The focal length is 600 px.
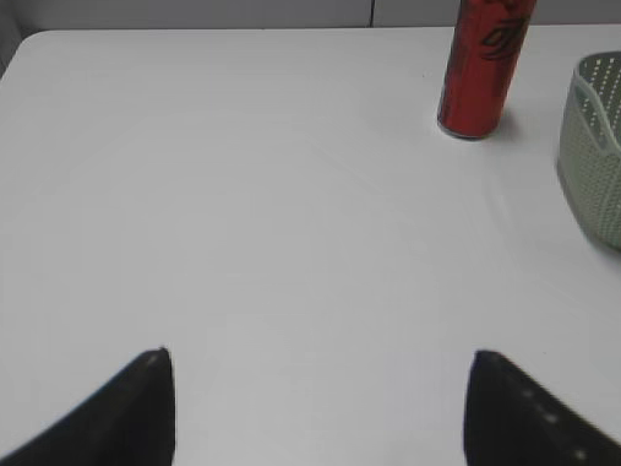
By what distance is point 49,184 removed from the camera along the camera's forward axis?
0.516 meters

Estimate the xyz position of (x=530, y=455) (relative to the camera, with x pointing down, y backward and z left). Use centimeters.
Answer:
(3.2, -8.9, -3.2)

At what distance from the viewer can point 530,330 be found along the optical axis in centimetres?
40.4

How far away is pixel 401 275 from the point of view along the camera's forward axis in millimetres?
434

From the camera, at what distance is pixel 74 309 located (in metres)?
0.426

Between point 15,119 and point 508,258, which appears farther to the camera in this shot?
point 15,119

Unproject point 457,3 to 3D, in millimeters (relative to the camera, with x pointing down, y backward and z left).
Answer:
(-266, -706, -170)

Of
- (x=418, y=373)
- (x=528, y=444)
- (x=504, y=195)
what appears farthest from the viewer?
(x=504, y=195)

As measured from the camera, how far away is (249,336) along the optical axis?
40.7cm

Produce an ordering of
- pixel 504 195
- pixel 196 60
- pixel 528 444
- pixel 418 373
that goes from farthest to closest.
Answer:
pixel 196 60, pixel 504 195, pixel 418 373, pixel 528 444

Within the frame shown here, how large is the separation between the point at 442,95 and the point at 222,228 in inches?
9.13

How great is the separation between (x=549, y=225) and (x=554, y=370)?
0.132 m

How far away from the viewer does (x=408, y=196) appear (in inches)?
19.36

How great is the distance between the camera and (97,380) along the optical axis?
38.8 centimetres

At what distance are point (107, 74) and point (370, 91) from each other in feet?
0.901

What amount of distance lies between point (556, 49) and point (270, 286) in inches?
16.97

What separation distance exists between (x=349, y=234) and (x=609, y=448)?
379 mm

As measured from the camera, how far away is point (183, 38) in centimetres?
67.7

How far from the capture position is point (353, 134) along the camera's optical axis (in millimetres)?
552

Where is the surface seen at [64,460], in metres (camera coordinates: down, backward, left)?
(0.030, -0.079, 0.032)

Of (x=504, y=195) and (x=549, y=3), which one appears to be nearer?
(x=504, y=195)

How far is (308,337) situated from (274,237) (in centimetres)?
9.4
